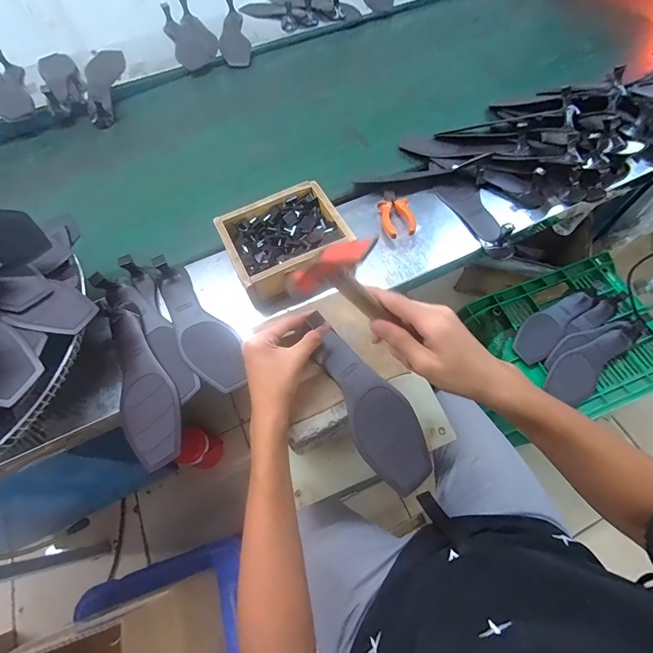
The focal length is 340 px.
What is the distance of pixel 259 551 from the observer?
33.3 cm

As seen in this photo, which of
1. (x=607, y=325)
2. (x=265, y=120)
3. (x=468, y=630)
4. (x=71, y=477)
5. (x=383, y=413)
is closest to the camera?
(x=468, y=630)

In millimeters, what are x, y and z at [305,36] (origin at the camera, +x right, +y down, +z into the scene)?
(-56, -773, 917)

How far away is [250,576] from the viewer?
12.87 inches

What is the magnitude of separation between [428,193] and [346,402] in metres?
0.417

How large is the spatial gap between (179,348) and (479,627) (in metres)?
0.459

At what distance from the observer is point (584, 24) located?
82.1 centimetres

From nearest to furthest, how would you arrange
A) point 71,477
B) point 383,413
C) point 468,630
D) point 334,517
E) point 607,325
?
point 468,630
point 383,413
point 334,517
point 607,325
point 71,477

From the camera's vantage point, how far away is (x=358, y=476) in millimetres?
512

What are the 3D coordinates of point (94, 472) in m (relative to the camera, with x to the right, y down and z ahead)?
(-0.728, 0.458, 1.081)

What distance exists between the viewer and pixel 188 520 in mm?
1098

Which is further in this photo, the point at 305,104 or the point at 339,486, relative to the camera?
the point at 305,104

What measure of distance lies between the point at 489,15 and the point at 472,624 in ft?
4.536

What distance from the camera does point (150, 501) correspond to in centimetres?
112.0

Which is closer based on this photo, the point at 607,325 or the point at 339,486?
the point at 339,486

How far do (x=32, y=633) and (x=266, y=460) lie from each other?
1.223 meters

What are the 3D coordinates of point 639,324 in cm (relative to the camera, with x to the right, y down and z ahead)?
(62.7, -0.3, 68.9)

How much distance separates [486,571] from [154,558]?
3.501 ft

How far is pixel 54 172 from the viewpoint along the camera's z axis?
74.9 cm

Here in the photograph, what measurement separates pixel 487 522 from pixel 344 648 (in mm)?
246

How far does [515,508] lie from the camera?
56.2 centimetres

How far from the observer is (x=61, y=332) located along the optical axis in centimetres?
41.2

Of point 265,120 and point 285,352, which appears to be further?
point 265,120
